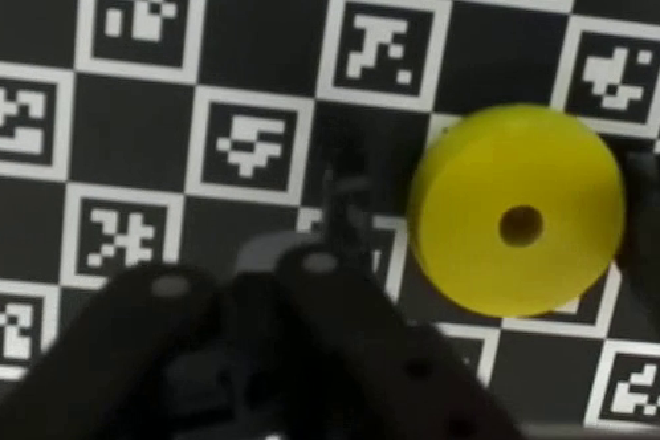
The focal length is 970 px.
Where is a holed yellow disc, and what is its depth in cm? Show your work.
Location: (513, 218)
Endpoints: (408, 210), (623, 210)
Size in the image = 623 - 408 = 215 px
Real size ~ 3.6 cm
Distance from the camera = focal length * real size / size in the image = 970 * 3.6 / 215 = 16.2 cm
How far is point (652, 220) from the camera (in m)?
0.153
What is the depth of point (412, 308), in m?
0.176
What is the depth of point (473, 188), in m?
0.160
